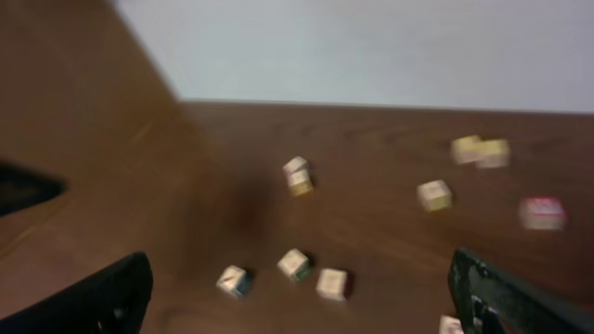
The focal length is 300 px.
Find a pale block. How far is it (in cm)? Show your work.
Position in the image: (465, 145)
Edge pixels: (465, 137), (468, 163)
Apparent span = √((468 - 465)² + (163 - 137)²) = 26 px
Physical span ≈ 4.2 cm
Depth = focal length × physical span / apparent span = 300 × 4.2 / 26 = 48.5 cm
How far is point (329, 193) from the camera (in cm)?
55.3
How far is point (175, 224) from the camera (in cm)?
63.7
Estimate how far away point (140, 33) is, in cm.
93.6
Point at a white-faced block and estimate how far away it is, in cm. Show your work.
Position in the image: (433, 191)
Edge pixels: (431, 182), (437, 208)
Apparent span = √((437 - 431)² + (208 - 182)²) = 27 px
Physical span ≈ 4.0 cm
Depth = focal length × physical span / apparent span = 300 × 4.0 / 27 = 44.4 cm
